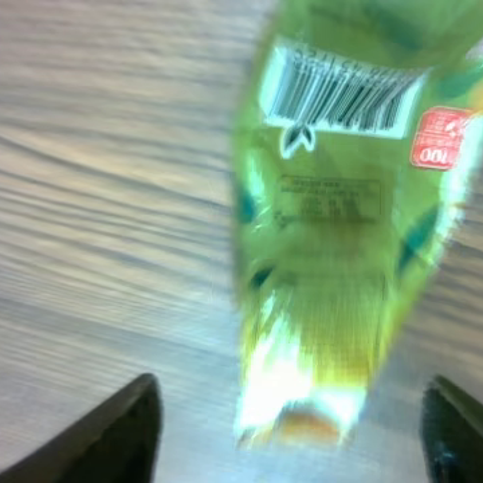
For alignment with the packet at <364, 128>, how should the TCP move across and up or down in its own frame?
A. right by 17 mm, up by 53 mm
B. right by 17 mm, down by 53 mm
A
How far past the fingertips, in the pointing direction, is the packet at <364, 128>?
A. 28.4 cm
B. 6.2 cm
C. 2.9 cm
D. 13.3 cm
C
